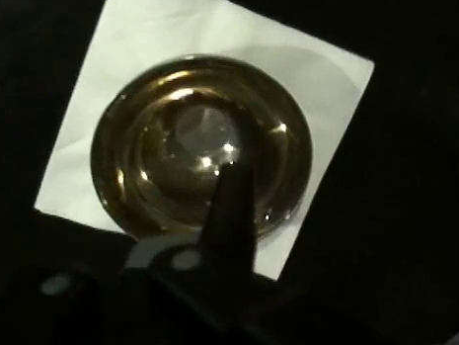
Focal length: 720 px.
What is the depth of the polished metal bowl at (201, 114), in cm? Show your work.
Physical size ≈ 12.4 cm
Opposite edges: (93, 146), (311, 145)
Apparent size = √((311 − 93)² + (146 − 145)²) = 218 px
Depth = focal length × physical size ÷ apparent size = 720 × 12.4 ÷ 218 = 41.0 cm
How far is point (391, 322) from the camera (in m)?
0.530
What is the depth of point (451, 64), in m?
0.470
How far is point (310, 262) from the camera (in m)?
0.502
